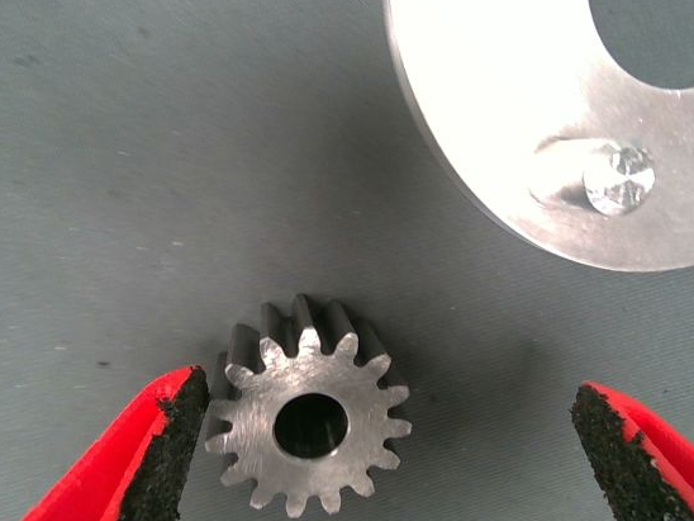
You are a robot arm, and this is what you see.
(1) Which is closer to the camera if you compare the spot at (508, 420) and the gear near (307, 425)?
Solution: The gear near (307, 425)
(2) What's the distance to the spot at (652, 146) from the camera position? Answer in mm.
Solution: About 115 millimeters
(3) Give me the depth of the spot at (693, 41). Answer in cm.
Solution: About 12.0 centimeters
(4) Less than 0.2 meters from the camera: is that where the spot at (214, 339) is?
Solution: Yes
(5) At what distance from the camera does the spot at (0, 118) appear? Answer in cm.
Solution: About 9.7 centimeters
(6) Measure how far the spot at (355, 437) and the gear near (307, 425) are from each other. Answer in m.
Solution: About 0.012 meters
